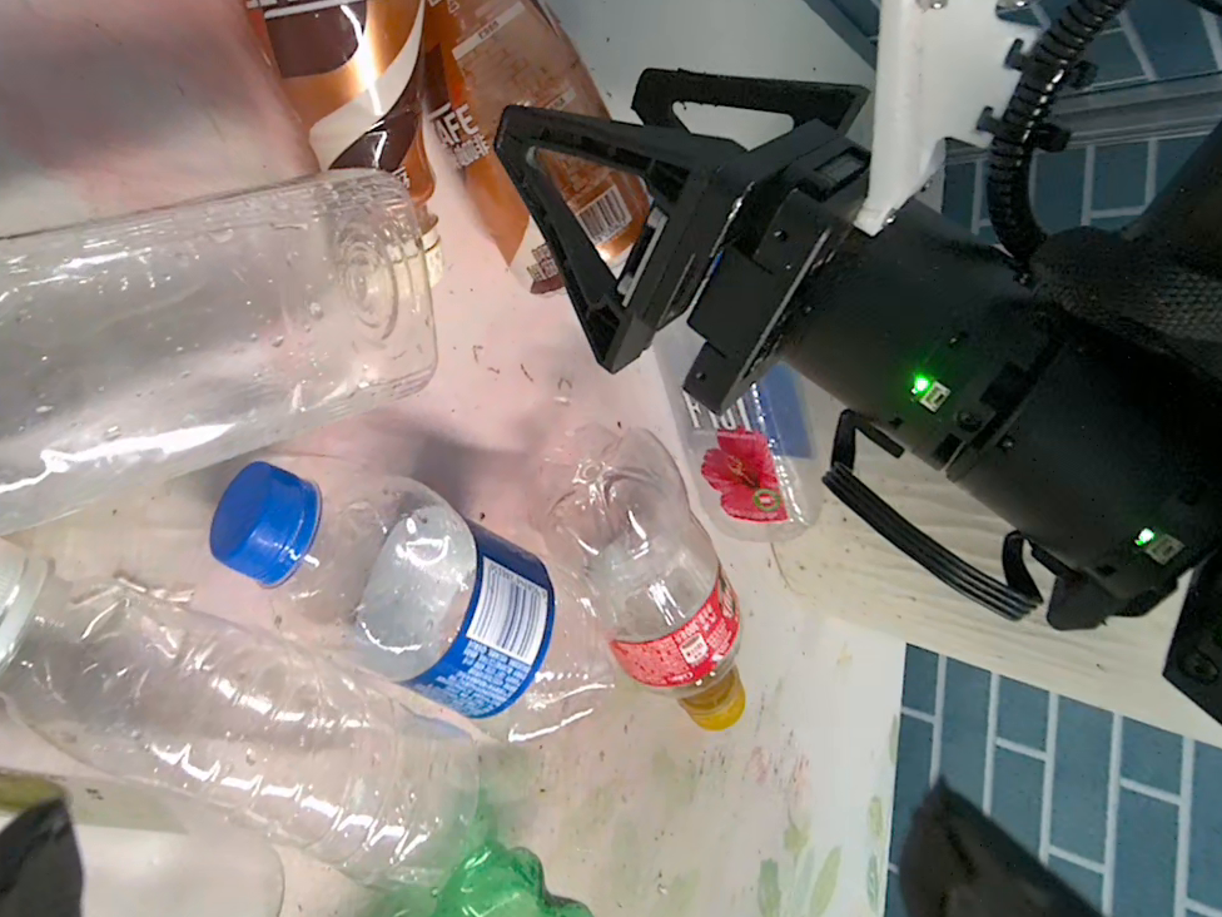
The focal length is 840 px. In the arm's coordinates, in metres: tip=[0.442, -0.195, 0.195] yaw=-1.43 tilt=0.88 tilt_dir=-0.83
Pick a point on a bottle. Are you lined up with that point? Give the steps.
Bottle: pixel (182, 700)
Where the gripper would land, going straight down: (20, 564)
Error right in the picture ≈ 0.052 m
Error up in the picture ≈ -0.054 m
Picture right, in the arm's axes = (cos(yaw), sin(yaw)) = (cos(-1.43), sin(-1.43)) = (0.140, -0.990)
Picture up, in the arm's axes = (-sin(yaw), cos(yaw)) = (0.990, 0.140)
Move = error right × picture right + error up × picture up = 0.052 × (0.140, -0.990) + (-0.054) × (0.990, 0.140) = (-0.046, -0.059) m
Target = tip + move = (0.442, -0.195) + (-0.046, -0.059) = (0.396, -0.254) m
Distance to move = √((-0.046)² + (-0.059)²) = 0.075 m
Lined up (within 0.02 m)? 0.075 ≥ 0.02, so no
